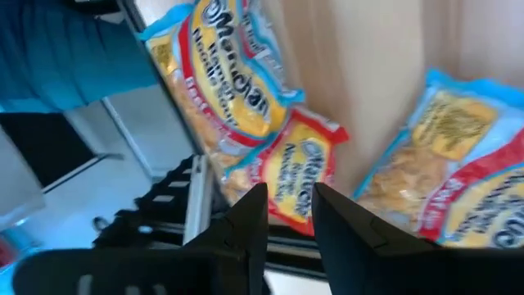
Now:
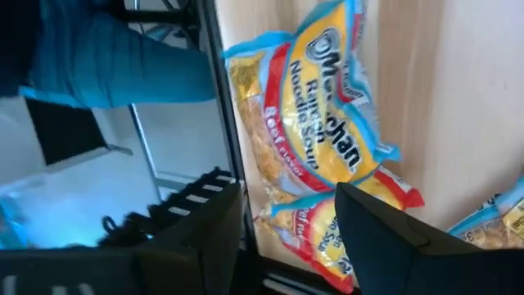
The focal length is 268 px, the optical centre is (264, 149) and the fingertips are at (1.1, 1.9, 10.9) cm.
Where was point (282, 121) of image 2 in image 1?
[200, 89]
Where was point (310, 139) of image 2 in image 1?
[224, 99]
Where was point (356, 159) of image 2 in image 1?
[266, 108]
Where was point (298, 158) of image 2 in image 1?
[221, 119]
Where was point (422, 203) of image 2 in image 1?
[346, 138]
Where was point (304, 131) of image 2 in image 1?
[218, 93]
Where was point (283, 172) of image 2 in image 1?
[218, 136]
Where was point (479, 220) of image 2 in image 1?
[398, 142]
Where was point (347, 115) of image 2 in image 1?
[252, 69]
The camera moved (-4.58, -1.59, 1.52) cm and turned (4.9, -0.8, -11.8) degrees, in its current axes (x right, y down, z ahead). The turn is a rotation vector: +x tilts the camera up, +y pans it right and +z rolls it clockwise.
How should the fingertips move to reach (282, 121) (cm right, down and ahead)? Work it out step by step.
Same point in image 1: (200, 89)
Lens distortion: small
Without the rotation = (200, 89) rotated by (-4.9, 0.8, 11.8) degrees = (216, 102)
Disparity in x = 216 − 282 = -66 px
Pixels from centre = 216 − 264 = -48 px
Depth = (focal length × move right − pixels from centre × move ahead) / disparity = (268 × (-4.58) − (-48) × 1.52) / (-66) = (-1227.44 − (-72.96)) / (-66) = -1154.48 / (-66) = 17.5 cm
Right of the camera = (x − centre x) × depth / focal length = (282 − 264) × 17.5 / 268 = 1.2 cm
Down from the camera = (y − centre y) × depth / focal length = (121 − 149) × 17.5 / 268 = -1.8 cm
Offset = (right, down, depth) − fingertips = (1.2, -1.8, 17.5) − (1.1, 1.9, 10.9) = (0.1, -3.7, 6.6) cm
Would closing now pinch that exact spot? no
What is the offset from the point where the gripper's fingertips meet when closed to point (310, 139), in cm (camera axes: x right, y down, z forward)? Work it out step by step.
Same point in image 1: (224, 99)
Lens distortion: small
Without the rotation = (224, 99) rotated by (-4.9, 0.8, 11.8) degrees = (237, 116)
Disparity in x = 237 − 310 = -73 px
Pixels from centre = 237 − 264 = -27 px
Depth = (focal length × move right − pixels from centre × move ahead) / disparity = (268 × (-4.58) − (-27) × 1.52) / (-73) = (-1227.44 − (-41.04)) / (-73) = -1186.4 / (-73) = 16.3 cm
Right of the camera = (x − centre x) × depth / focal length = (310 − 264) × 16.3 / 268 = 2.8 cm
Down from the camera = (y − centre y) × depth / focal length = (139 − 149) × 16.3 / 268 = -0.6 cm
Offset = (right, down, depth) − fingertips = (2.8, -0.6, 16.3) − (1.1, 1.9, 10.9) = (1.7, -2.5, 5.4) cm
Would closing now pinch that exact spot? no
